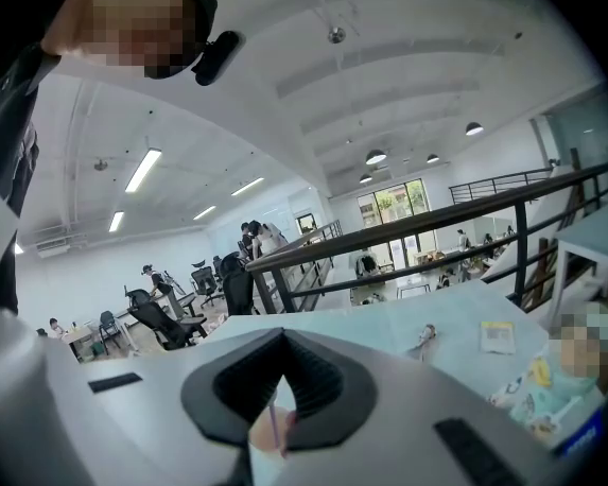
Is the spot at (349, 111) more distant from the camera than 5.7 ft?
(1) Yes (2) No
1
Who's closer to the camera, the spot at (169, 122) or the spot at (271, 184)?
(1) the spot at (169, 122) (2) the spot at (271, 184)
1
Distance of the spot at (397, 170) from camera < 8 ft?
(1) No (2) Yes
1
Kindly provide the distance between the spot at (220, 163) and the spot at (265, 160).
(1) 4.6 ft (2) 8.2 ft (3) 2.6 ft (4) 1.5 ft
1
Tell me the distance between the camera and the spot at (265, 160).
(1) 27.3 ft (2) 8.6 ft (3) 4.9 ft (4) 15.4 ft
4
